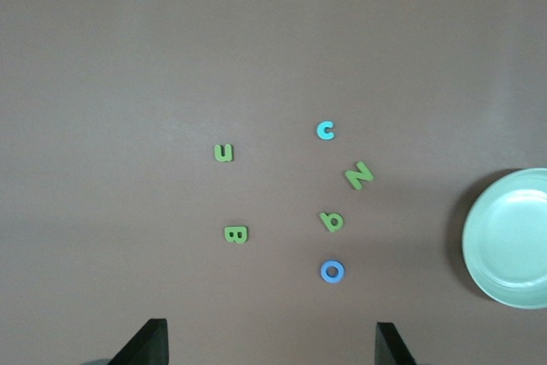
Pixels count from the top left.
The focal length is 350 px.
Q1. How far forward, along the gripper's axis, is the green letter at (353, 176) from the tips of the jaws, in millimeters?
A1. about 338 mm

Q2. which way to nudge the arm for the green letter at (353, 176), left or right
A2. right

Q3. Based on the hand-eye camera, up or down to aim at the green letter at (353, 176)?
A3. up

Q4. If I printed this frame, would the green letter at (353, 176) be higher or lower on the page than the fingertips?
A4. higher

